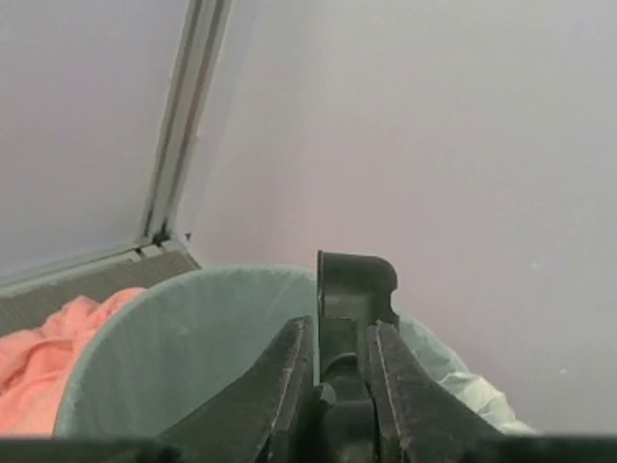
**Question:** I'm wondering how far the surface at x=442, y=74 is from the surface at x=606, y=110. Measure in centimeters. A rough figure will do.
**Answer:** 13 cm

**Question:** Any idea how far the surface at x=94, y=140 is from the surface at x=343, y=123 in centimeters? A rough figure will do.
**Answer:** 28 cm

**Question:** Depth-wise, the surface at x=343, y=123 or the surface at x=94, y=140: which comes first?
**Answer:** the surface at x=343, y=123

